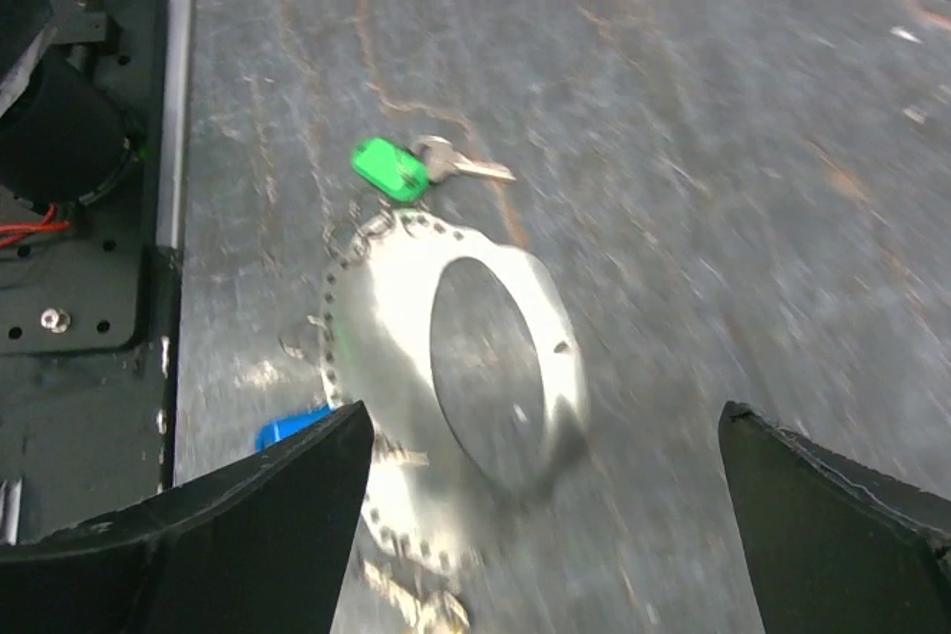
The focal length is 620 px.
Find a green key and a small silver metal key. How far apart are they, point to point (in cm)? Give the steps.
Green key: pixel (386, 165), depth ≈ 30.6 cm
Small silver metal key: pixel (433, 149), depth ≈ 31.4 cm
Offset across the image ≈ 2.4 cm
Depth offset = 31.4 - 30.6 = 0.8 cm
Straight-line distance = √(offset across the image² + depth offset²) = √(2.4² + 0.8²) = 2.5 cm
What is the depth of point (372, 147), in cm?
31.1
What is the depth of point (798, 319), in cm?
29.8
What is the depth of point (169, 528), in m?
0.077
